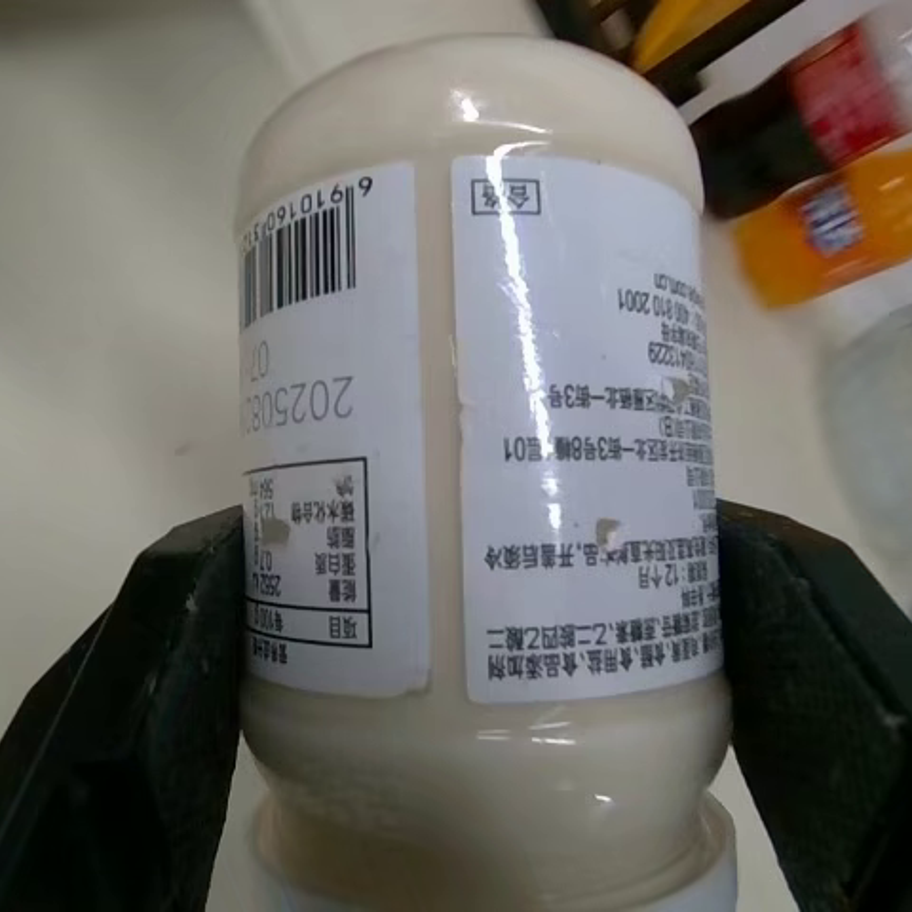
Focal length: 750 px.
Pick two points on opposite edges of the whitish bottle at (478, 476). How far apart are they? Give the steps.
Physical size ~ 5.0 cm
Opposite edges: (245, 485), (712, 468)
Size in the image = sqrt((712 - 245)**2 + (485 - 468)**2) = 467 px
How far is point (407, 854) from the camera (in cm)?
6.8
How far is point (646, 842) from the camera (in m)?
0.07
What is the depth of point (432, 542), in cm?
6.7
